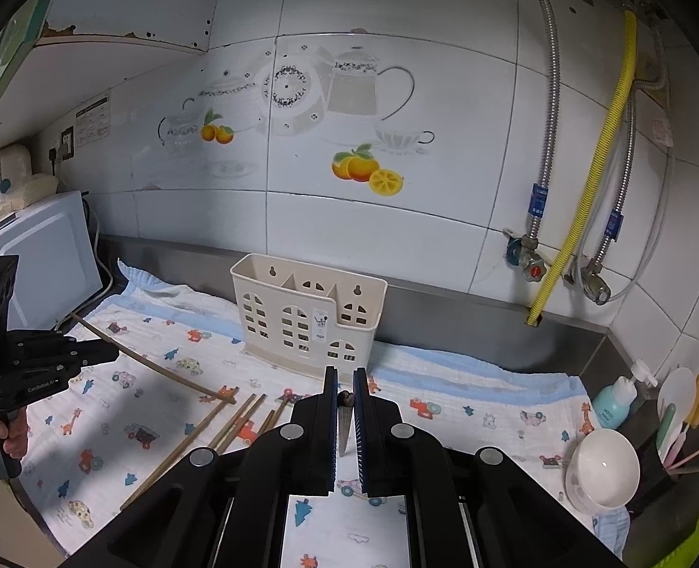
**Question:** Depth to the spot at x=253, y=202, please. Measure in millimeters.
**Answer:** Roughly 429 mm.

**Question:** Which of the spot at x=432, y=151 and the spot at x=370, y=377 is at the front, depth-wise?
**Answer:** Pretty sure it's the spot at x=432, y=151.

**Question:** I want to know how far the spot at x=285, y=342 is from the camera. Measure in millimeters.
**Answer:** Somewhere near 377 mm.

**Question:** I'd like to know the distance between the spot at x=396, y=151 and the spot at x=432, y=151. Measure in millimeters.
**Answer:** roughly 49 mm

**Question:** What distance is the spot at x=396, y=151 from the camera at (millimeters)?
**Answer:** Depth: 357 mm.

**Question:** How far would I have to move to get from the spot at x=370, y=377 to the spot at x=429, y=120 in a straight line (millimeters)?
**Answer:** 368 mm or so.

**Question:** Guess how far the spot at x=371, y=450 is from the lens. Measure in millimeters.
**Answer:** Looks like 73 mm.

